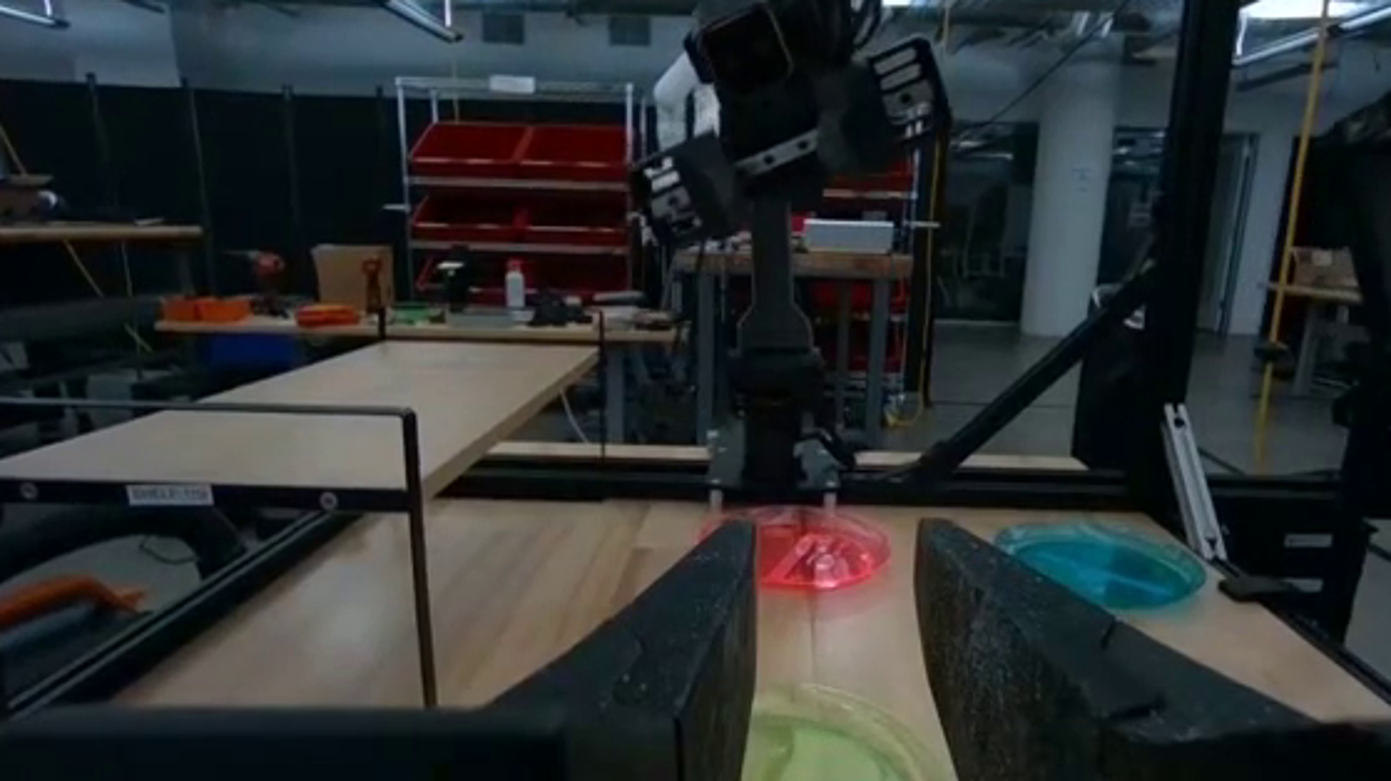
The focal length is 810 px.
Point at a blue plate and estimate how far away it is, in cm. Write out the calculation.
Pixel: (1128, 573)
Endpoints: (995, 539), (1196, 589)
Size in the image = √((1196 - 995)² + (589 - 539)²) = 207 px
True size ≈ 15.2 cm
Distance from the camera = focal length · true size / size in the image = 810 · 15.2 / 207 = 59.5 cm
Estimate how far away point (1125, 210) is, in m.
4.61
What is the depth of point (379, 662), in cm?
47.5
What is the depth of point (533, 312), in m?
3.40
